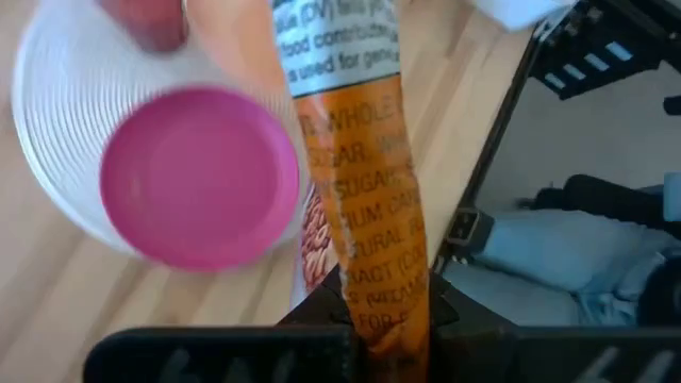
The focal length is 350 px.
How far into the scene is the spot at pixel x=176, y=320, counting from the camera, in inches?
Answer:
14.5 inches, roughly.
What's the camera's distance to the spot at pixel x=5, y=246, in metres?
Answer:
Estimated at 0.335 metres.
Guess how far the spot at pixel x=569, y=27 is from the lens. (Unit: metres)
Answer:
About 0.596 metres from the camera.
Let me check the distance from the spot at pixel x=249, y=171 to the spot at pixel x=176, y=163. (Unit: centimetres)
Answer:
approx 7.7 centimetres
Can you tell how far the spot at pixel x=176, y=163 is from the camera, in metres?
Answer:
About 0.370 metres.
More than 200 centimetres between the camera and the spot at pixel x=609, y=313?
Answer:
No.
